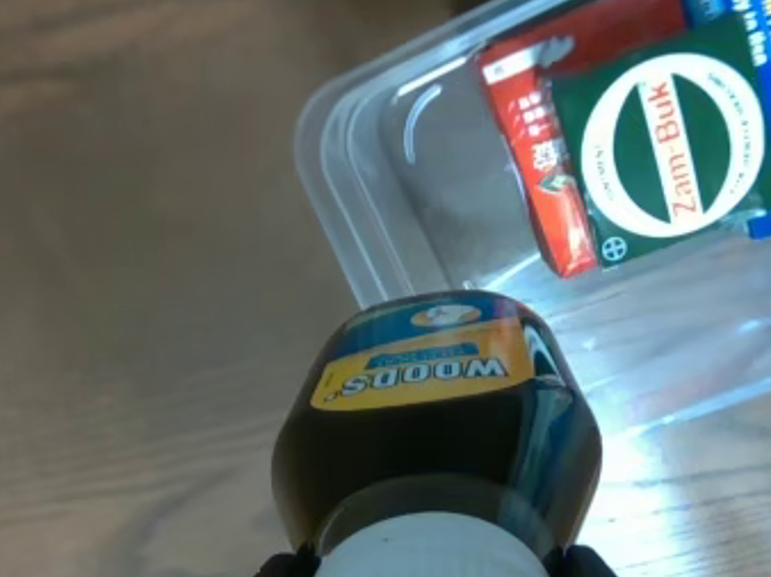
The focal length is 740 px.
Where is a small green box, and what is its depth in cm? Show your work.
Position in the image: (662, 119)
Opposite edges: (579, 168), (762, 113)
Span in the image = sqrt((762 - 579)^2 + (168 - 113)^2) = 191 px
Real span: about 5.8 cm
Distance = focal length * real span / span in the image = 740 * 5.8 / 191 = 22.5 cm
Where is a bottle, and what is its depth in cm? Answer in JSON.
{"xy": [439, 450], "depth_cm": 9.3}
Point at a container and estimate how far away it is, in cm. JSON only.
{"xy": [728, 315], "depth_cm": 31.5}
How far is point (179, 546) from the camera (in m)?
0.369
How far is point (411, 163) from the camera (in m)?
0.297
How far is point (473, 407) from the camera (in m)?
0.099
